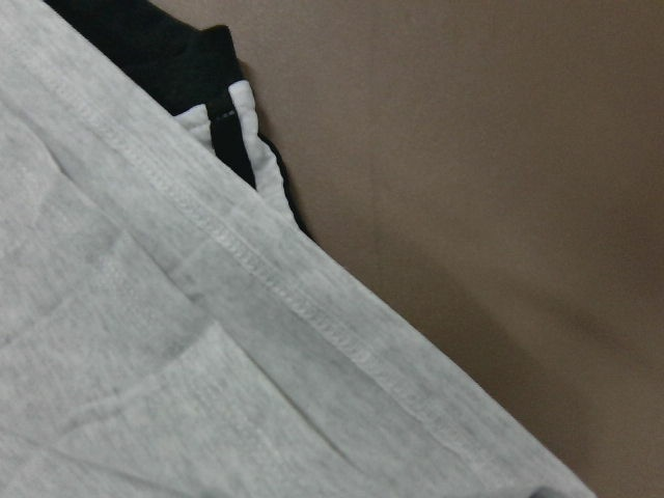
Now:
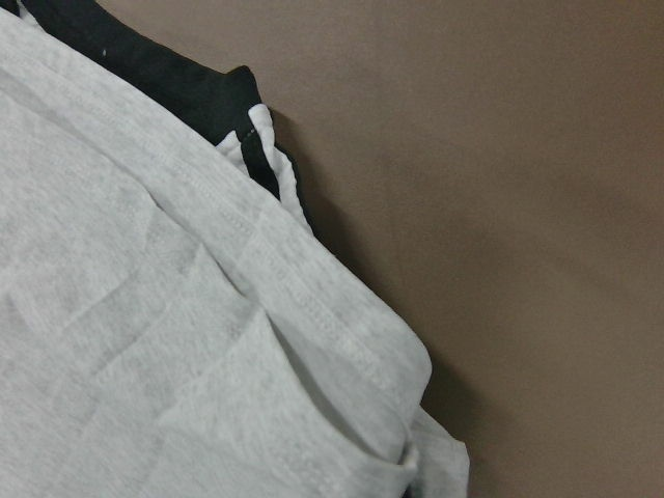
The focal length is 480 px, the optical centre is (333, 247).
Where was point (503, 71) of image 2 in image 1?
[522, 54]
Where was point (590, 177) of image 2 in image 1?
[614, 194]
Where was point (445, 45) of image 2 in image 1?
[456, 14]
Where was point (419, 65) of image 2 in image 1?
[422, 34]
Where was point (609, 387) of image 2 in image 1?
[617, 457]
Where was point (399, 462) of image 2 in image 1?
out of view
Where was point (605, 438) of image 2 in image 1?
out of view
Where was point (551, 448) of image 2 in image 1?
out of view
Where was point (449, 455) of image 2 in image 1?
out of view
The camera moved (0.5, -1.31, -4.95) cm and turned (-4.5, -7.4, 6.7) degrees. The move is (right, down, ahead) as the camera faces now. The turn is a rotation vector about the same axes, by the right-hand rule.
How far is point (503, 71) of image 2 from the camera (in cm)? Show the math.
Same point in image 1: (522, 54)
Lens distortion: small
Without the rotation = (522, 54) rotated by (4.5, 7.4, -6.7) degrees = (578, -32)
Shift in y = -32 − 71 = -103 px
Pixels from centre = -32 − 247 = -279 px
Depth = (focal length × move down − pixels from centre × move ahead) ÷ shift = (480 × (-1.31) − (-279) × (-4.95)) ÷ (-103) = (-628.8 − 1381.05) ÷ (-103) = -2009.85 ÷ (-103) = 19.5 cm
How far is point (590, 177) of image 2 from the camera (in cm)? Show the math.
Same point in image 1: (614, 194)
Lens distortion: small
Without the rotation = (614, 194) rotated by (4.5, 7.4, -6.7) degrees = (698, 109)
Shift in x = 698 − 590 = 108 px
Pixels from centre = 698 − 333 = 365 px
Depth = (focal length × move right − pixels from centre × move ahead) ÷ shift = (480 × 0.5 − 365 × (-4.95)) ÷ 108 = (240 − (-1806.75)) ÷ 108 = 2046.75 ÷ 108 = 19.0 cm
